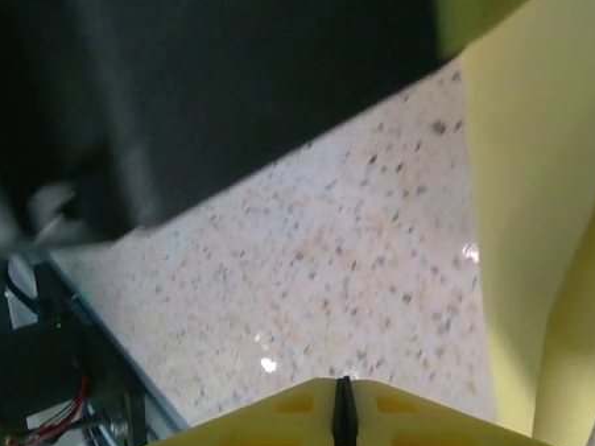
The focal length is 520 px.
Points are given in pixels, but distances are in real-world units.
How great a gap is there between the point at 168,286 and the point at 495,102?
0.200m

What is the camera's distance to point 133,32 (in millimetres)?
47

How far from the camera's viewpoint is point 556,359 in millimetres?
107

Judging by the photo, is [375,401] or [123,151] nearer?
[123,151]

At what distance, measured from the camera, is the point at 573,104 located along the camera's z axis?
9.3 centimetres

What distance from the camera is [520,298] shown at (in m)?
0.111

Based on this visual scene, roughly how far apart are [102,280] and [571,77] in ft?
1.056

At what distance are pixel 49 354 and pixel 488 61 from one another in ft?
1.184

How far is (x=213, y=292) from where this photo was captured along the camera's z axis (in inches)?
8.96

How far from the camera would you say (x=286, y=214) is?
0.172m

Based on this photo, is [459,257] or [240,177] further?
[459,257]

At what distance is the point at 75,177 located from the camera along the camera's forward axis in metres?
0.061

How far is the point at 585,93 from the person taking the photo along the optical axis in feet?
0.298

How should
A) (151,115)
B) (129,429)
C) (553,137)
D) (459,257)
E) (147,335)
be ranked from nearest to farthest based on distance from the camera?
(151,115)
(553,137)
(459,257)
(147,335)
(129,429)

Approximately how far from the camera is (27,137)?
0.205ft

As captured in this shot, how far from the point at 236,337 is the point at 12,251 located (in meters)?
0.161

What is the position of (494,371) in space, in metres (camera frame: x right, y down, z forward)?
(0.047, 0.035, 0.120)

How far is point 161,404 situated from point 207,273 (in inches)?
4.95

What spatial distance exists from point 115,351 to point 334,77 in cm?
34.6

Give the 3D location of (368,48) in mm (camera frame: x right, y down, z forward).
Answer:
(6, -16, 46)

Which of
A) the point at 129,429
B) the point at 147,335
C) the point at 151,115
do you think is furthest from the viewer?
the point at 129,429

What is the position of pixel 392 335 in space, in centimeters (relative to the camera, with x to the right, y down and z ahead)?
(2.7, 3.2, 14.5)

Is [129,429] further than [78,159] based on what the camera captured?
Yes
